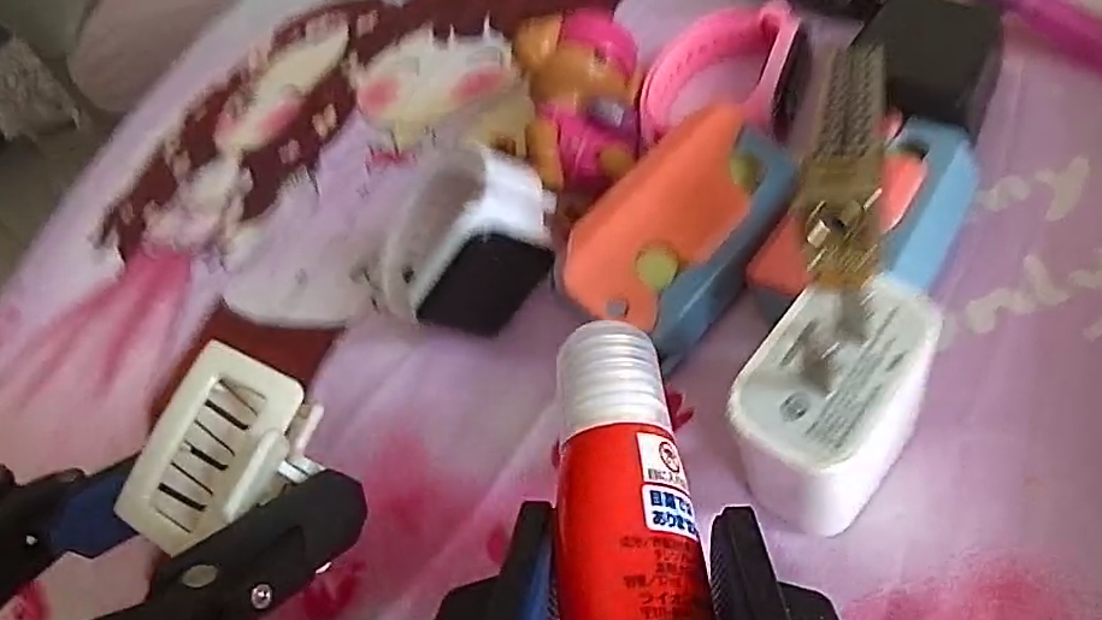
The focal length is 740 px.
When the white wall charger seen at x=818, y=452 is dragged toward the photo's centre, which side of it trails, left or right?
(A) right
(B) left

(A) right

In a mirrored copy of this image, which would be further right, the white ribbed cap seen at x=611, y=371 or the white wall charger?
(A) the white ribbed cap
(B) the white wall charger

(A) the white ribbed cap

